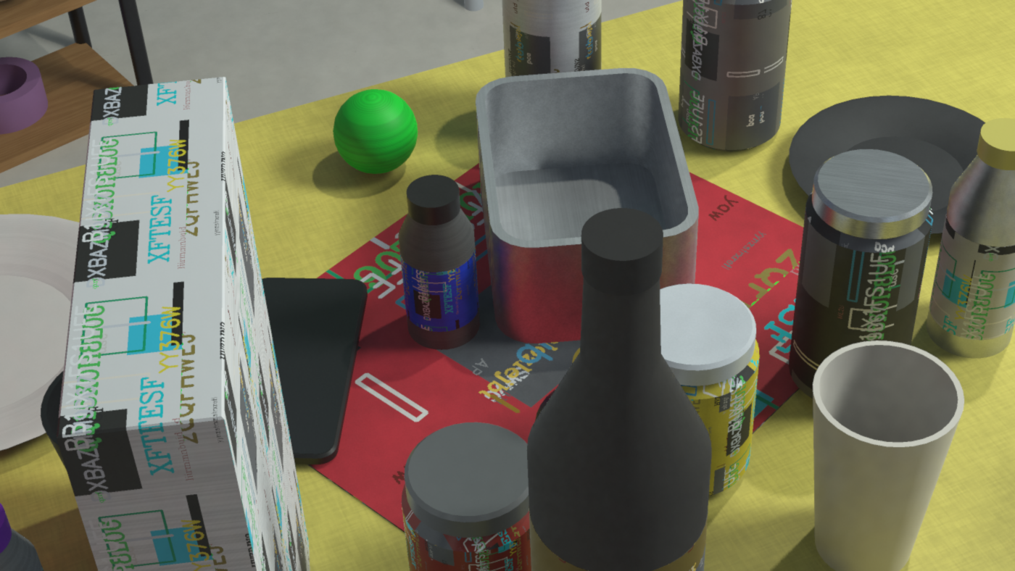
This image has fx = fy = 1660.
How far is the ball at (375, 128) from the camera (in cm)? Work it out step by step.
Real span ≈ 5.5 cm
Edges: (375, 89), (375, 173)
Span in the image = 173 - 89 = 84 px
Distance = focal length × real span / span in the image = 1660 × 5.5 / 84 = 108.7 cm
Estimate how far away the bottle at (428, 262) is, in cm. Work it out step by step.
Real span ≈ 4.3 cm
Edges: (401, 265), (475, 259)
Span in the image = √((475 - 401)² + (265 - 259)²) = 74 px
Distance = focal length × real span / span in the image = 1660 × 4.3 / 74 = 96.5 cm
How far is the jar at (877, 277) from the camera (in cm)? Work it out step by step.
Real span ≈ 6.5 cm
Edges: (799, 269), (922, 282)
Span in the image = √((922 - 799)² + (282 - 269)²) = 124 px
Distance = focal length × real span / span in the image = 1660 × 6.5 / 124 = 87.0 cm
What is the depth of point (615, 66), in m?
1.22
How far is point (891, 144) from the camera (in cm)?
112.7
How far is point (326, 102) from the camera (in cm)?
119.4
